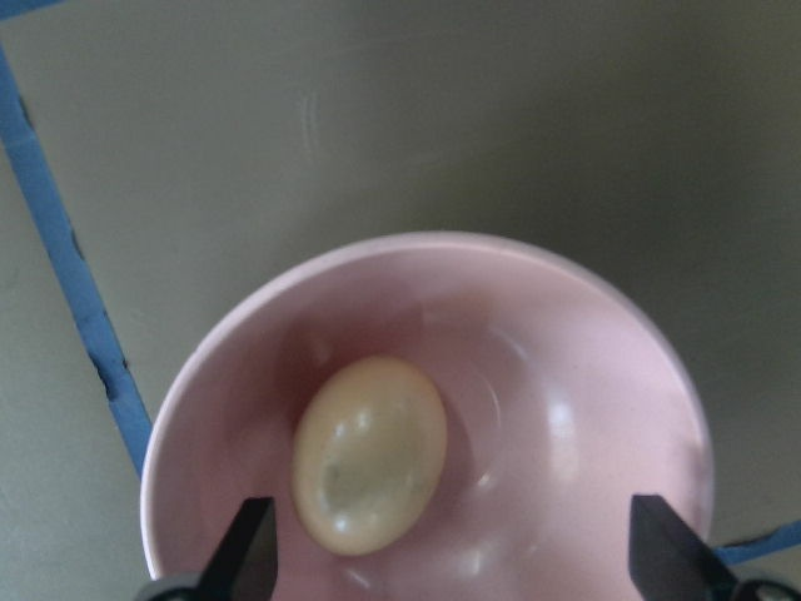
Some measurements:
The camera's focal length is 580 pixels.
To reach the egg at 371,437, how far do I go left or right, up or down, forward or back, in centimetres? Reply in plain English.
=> In gripper coordinates, the offset from the fingertips to the egg at 371,437 is 2.1cm left, 2.2cm up and 0.2cm back.
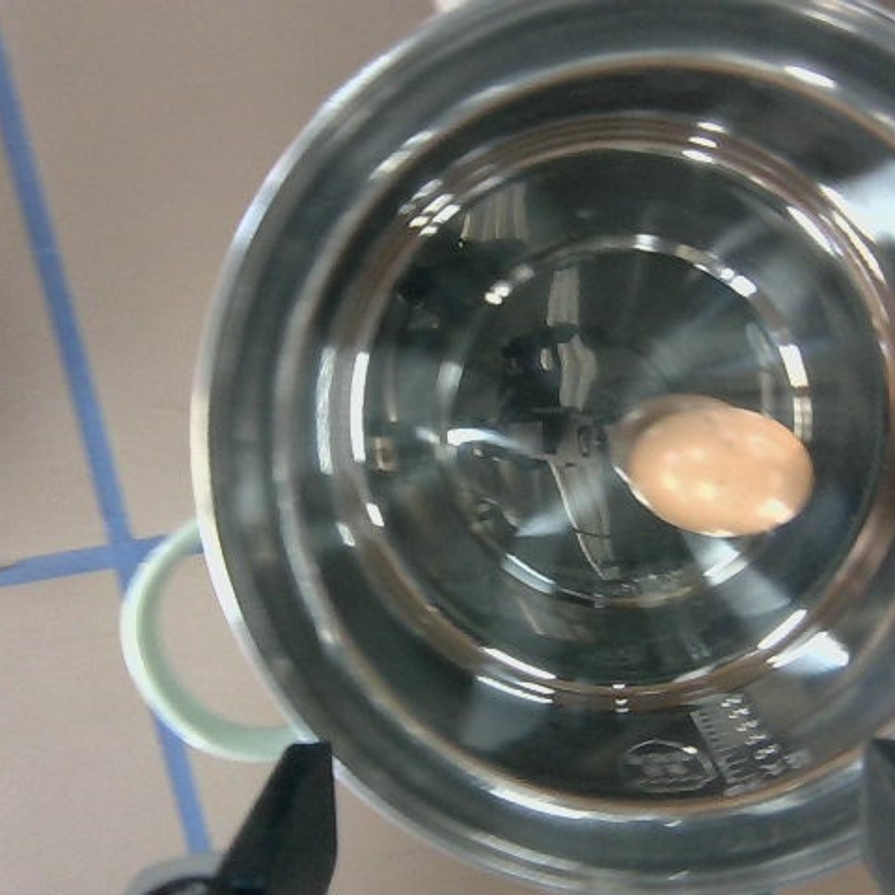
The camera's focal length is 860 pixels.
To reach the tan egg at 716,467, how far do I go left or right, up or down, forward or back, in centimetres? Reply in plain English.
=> In gripper coordinates, the offset from the fingertips to the tan egg at 716,467 is 4.7cm right, 4.1cm up and 11.1cm forward.
